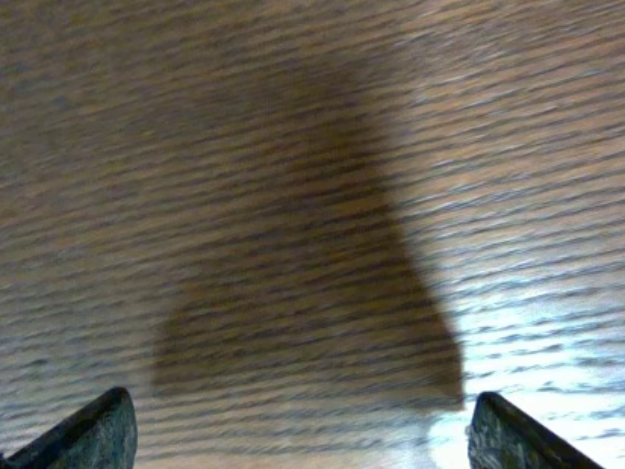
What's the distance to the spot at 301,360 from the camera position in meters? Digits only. 0.101
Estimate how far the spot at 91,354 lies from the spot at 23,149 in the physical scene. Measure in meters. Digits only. 0.043
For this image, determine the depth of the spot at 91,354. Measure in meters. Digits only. 0.101
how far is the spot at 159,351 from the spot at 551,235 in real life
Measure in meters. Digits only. 0.082
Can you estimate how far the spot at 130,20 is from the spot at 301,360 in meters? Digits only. 0.073
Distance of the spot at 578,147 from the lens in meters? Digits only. 0.094
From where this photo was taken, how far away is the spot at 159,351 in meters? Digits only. 0.101
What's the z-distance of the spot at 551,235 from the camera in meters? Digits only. 0.097
